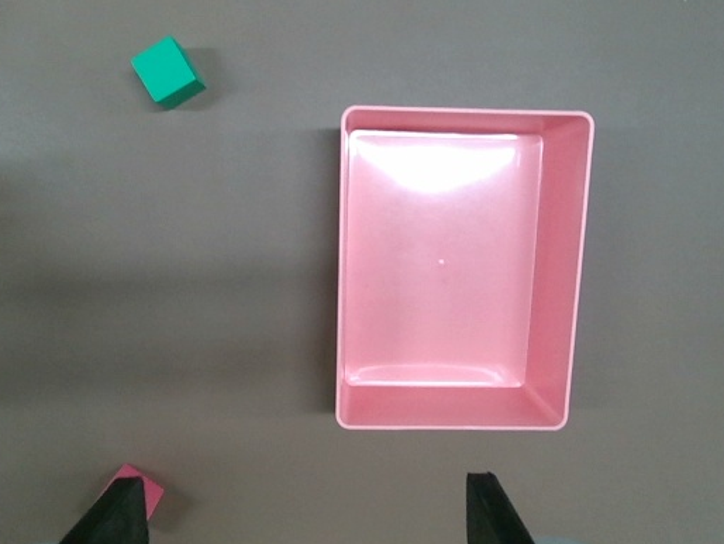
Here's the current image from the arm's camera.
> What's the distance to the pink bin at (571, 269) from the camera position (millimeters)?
561 millimeters
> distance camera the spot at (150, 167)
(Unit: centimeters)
60.7 centimeters
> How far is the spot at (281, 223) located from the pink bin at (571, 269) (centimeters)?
31.6 centimeters
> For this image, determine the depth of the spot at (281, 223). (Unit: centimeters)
62.4 centimeters
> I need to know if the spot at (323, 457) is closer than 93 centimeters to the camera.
Yes
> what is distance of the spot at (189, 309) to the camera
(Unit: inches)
24.9 inches
